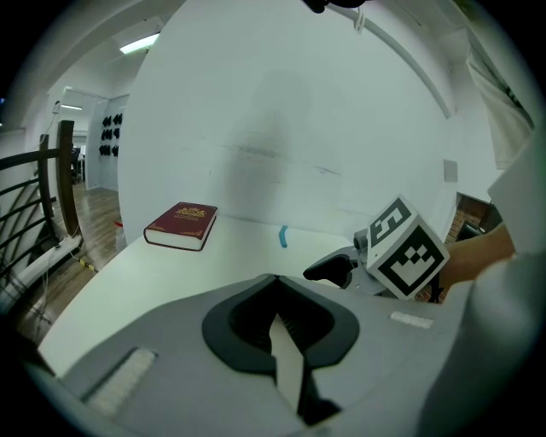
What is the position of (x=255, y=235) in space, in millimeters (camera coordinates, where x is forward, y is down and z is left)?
(437, 66, 64)

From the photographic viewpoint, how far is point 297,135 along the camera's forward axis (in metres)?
0.43

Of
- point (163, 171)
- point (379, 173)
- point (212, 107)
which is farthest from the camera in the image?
point (379, 173)

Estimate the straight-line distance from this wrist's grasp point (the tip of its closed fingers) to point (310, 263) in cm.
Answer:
28.3

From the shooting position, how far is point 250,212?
52.2cm

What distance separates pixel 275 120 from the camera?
16.03 inches

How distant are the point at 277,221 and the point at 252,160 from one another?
265 millimetres

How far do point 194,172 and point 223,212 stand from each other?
7.59 inches

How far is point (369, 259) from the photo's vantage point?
100mm

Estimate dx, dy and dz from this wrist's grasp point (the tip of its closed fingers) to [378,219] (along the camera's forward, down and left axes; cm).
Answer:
(2.6, -4.9, -12.3)

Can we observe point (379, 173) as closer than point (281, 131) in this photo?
No

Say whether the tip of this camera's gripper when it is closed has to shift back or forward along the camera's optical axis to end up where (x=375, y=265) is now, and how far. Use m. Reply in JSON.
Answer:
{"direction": "back", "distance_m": 0.020}

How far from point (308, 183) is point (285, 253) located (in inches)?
11.61

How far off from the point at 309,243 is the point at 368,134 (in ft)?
1.85

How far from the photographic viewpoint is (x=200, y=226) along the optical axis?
0.32 metres

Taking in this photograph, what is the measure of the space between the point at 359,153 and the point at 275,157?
0.38m

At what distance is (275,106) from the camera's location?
387 mm

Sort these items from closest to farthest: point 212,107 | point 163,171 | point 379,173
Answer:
1. point 212,107
2. point 163,171
3. point 379,173

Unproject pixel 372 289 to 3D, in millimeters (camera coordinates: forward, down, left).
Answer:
(105, 78, -104)

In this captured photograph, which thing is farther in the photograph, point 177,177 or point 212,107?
point 177,177

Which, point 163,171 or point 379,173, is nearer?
point 163,171

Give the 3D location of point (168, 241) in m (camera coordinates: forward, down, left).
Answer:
(0.264, 0.065, 0.262)

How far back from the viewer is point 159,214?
475 mm

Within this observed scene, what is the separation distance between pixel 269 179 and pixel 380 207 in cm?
62.9

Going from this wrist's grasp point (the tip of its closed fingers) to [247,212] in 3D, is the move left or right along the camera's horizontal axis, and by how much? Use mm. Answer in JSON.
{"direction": "left", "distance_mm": 115}

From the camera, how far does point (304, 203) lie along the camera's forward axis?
1.746 ft

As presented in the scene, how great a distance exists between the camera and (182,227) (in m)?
0.29
